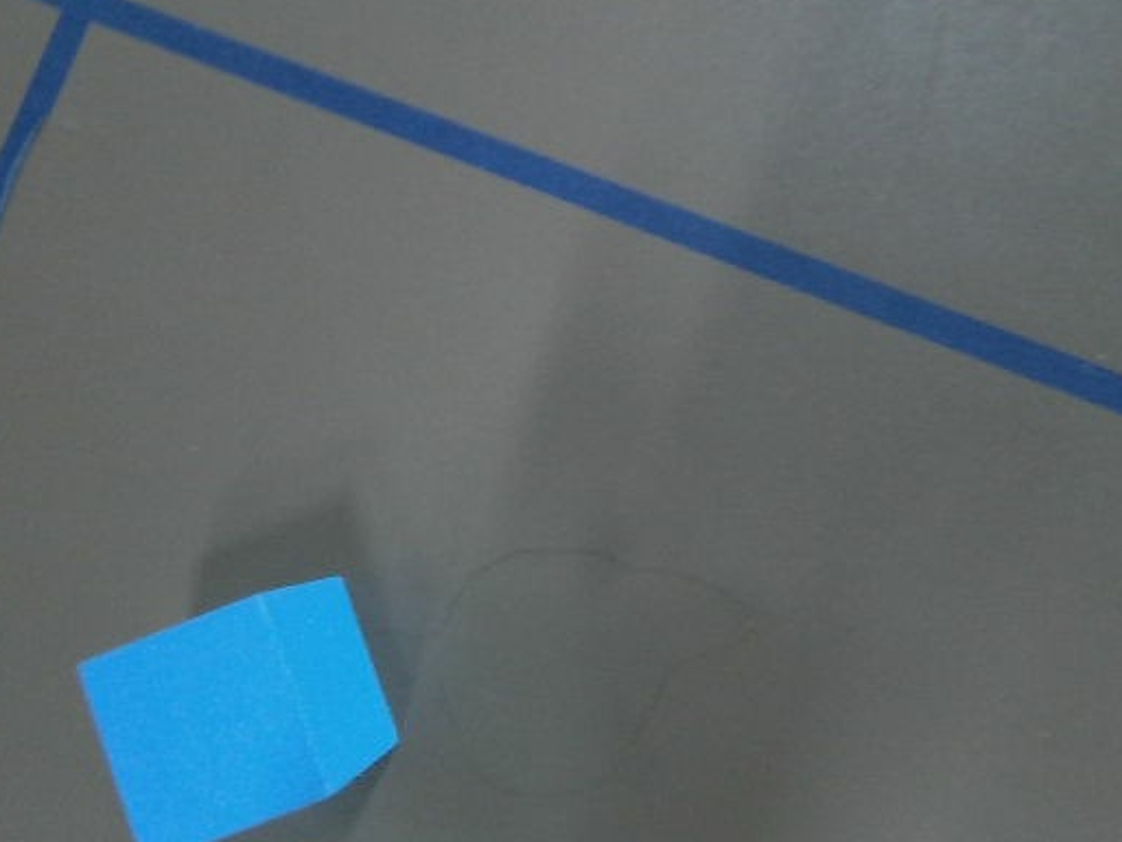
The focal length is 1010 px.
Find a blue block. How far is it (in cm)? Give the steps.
Position in the image: (246, 711)
Endpoints: (205, 615), (277, 815)
Span in the image = √((277 - 205)² + (815 - 615)²) = 213 px
Physical span ≈ 4.8 cm
Depth = focal length · physical span / span in the image = 1010 · 4.8 / 213 = 22.8 cm
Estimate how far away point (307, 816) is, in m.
0.282
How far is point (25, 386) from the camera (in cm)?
29.5
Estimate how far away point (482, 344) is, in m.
0.285
